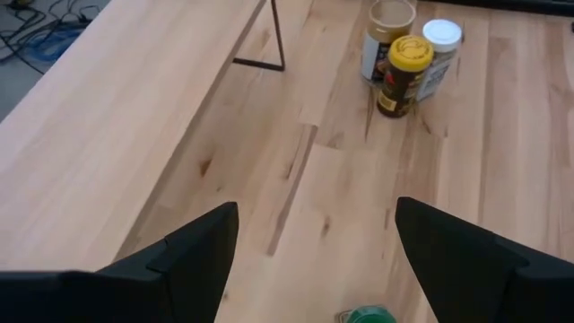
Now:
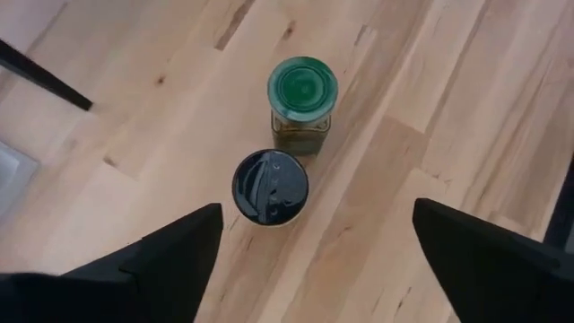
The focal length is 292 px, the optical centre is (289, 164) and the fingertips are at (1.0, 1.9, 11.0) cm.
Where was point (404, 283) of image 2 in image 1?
out of view
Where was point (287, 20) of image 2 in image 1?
[322, 216]
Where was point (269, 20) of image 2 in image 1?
[307, 220]
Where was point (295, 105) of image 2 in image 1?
out of view
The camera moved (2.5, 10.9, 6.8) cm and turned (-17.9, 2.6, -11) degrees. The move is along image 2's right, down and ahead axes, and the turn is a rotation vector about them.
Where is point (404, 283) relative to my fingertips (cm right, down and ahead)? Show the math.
Same point in image 1: out of view, so can't triangulate
Estimated depth ≈ 26.6 cm
Right of the camera ≈ 10.6 cm
Down from the camera ≈ 11.0 cm
Offset = (right, down, depth) - fingertips = (10.6, 11.0, 26.6) - (1.0, 1.9, 11.0) = (9.6, 9.1, 15.6) cm
Between the fingers? no
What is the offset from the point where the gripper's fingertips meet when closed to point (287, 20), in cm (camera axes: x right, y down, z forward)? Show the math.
Same point in image 1: (322, 216)
Lens distortion: small
Corrected for the turn = (322, 216) rotated by (17.9, -2.6, 11) degrees = (307, 129)
Shift in y = 129 - 20 = 109 px
Pixels from centre = 129 - 164 = -35 px
Depth = (focal length * move down - pixels from centre * move ahead) / shift = (292 * 10.9 - (-35) * 6.8) / 109 = (3182.8 - (-238)) / 109 = 3420.8 / 109 = 31.4 cm
Right of the camera ≈ -0.2 cm
Down from the camera ≈ -15.7 cm
Offset = (right, down, depth) - fingertips = (-0.2, -15.7, 31.4) - (1.0, 1.9, 11.0) = (-1.2, -17.6, 20.4) cm
Between the fingers? no
